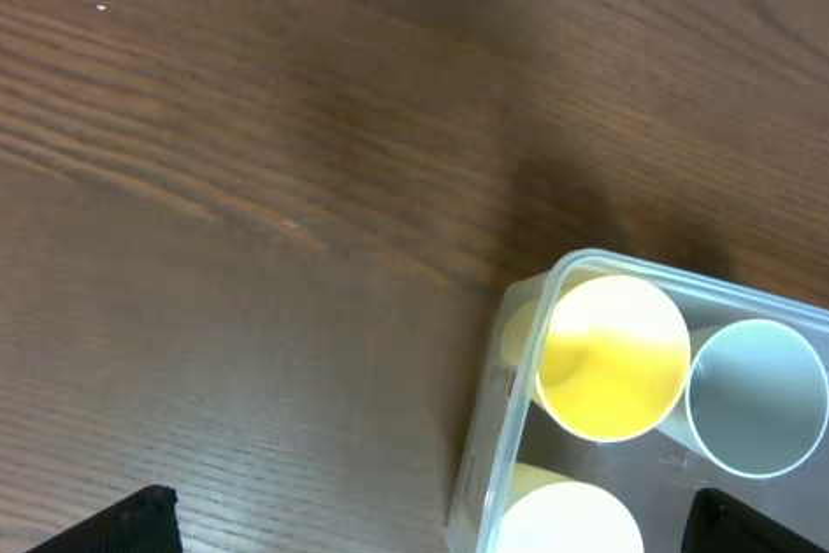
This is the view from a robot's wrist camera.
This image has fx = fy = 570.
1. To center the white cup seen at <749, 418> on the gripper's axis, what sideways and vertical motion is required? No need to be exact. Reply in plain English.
The alignment correction needed for the white cup seen at <749, 418> in the gripper frame is 18 centimeters to the right and 11 centimeters down.
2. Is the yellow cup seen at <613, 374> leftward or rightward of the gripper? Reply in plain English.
Hmm, right.
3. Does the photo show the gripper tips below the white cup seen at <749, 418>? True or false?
True.
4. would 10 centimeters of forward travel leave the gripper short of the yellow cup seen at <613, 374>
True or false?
true
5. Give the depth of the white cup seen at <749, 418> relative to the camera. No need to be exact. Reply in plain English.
About 31 centimeters.
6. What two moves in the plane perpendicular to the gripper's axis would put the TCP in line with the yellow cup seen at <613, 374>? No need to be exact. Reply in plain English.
Move 10 centimeters to the right and 9 centimeters down.
